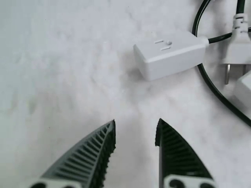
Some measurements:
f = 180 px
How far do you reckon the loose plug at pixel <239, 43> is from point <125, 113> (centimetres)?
9.5 centimeters

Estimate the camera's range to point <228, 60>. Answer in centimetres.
12.6 centimeters

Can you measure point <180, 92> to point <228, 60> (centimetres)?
3.9 centimeters

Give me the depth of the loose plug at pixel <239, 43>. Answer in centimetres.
12.4 centimeters

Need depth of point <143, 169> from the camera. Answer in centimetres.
13.0 centimeters

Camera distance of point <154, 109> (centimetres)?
13.6 centimeters

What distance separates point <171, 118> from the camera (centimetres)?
13.2 centimeters

